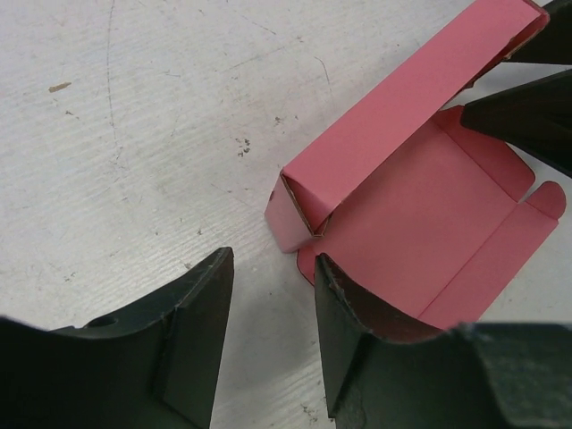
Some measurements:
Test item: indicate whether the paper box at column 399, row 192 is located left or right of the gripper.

right

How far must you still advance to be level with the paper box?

approx. 2.6 inches

